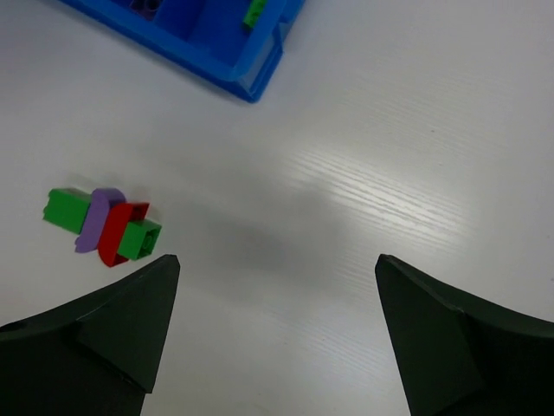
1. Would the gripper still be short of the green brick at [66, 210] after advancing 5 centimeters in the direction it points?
yes
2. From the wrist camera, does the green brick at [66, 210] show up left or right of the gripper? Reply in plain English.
For alignment with the green brick at [66, 210], the direction of travel is left.
